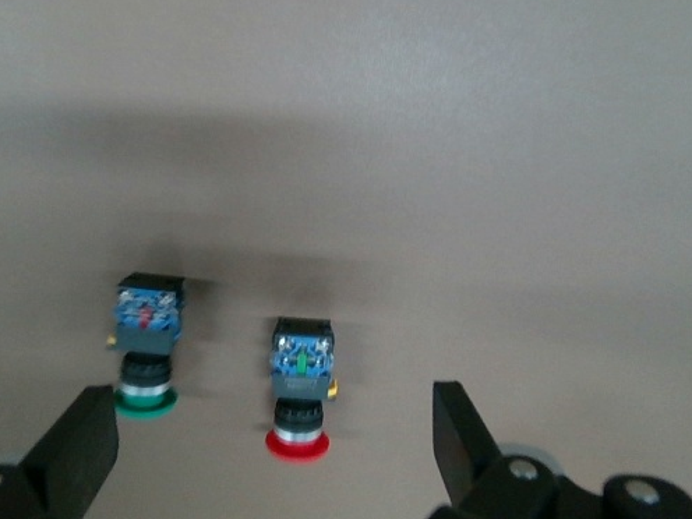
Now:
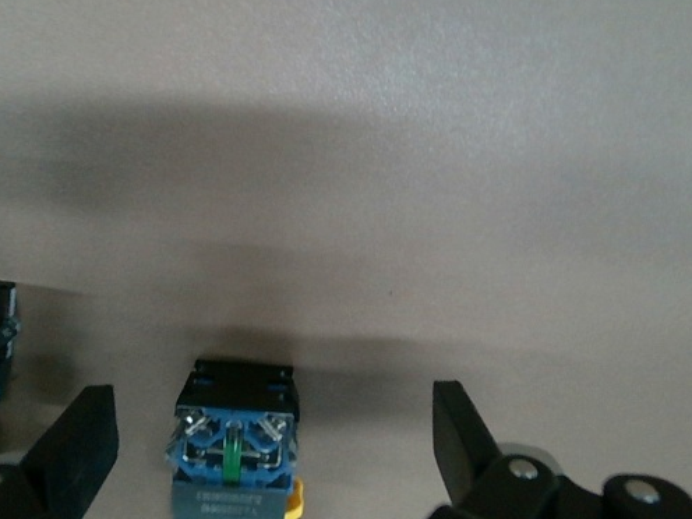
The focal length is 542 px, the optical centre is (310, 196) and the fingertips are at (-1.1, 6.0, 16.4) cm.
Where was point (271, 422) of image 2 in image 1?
[321, 343]
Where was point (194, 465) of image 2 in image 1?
[283, 365]
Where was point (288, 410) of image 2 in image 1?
[329, 337]
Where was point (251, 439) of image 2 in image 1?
[311, 352]
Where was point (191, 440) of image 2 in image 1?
[282, 352]
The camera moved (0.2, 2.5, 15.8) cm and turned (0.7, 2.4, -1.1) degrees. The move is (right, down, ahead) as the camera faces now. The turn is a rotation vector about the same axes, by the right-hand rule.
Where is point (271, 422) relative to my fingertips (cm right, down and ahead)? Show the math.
In image 1: (321, 343)
Lens distortion: small
Corrected for the turn = (321, 343) rotated by (-0.7, -2.4, 1.1) degrees = (295, 350)
Shift in y = 350 - 422 = -72 px
Pixels from centre = 350 - 196 = 154 px
Depth = (focal length * move down - pixels from centre * move ahead) / shift = (542 * 2.5 - 154 * 15.8) / (-72) = (1355 - 2433.2) / (-72) = -1078.2 / (-72) = 15.0 cm
Right of the camera = (x - centre x) * depth / focal length = (271 - 310) * 15.0 / 542 = -1.1 cm
Down from the camera = (y - centre y) * depth / focal length = (422 - 196) * 15.0 / 542 = 6.3 cm
From the fingertips = (right, down, depth) - fingertips = (-1.1, 6.3, 15.0) - (-1.1, 6.0, 16.4) = (0.0, 0.3, -1.4) cm
Between the fingers? yes
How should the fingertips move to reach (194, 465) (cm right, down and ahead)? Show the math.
In image 1: (283, 365)
Lens distortion: small
Corrected for the turn = (283, 365) rotated by (-0.7, -2.4, 1.1) degrees = (257, 372)
Shift in y = 372 - 465 = -93 px
Pixels from centre = 372 - 196 = 176 px
Depth = (focal length * move down - pixels from centre * move ahead) / shift = (542 * 2.5 - 176 * 15.8) / (-93) = (1355 - 2780.8) / (-93) = -1425.8 / (-93) = 15.3 cm
Right of the camera = (x - centre x) * depth / focal length = (194 - 310) * 15.3 / 542 = -3.3 cm
Down from the camera = (y - centre y) * depth / focal length = (465 - 196) * 15.3 / 542 = 7.6 cm
From the fingertips = (right, down, depth) - fingertips = (-3.3, 7.6, 15.3) - (-1.1, 6.0, 16.4) = (-2.2, 1.6, -1.1) cm
Between the fingers? maybe
